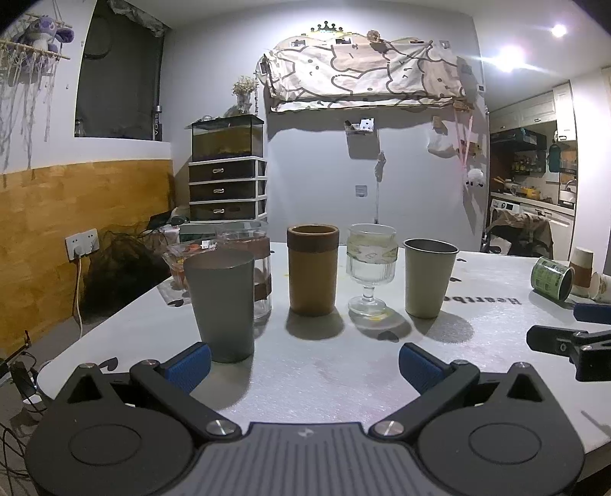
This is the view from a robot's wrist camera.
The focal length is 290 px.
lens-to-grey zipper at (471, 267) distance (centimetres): not in this picture
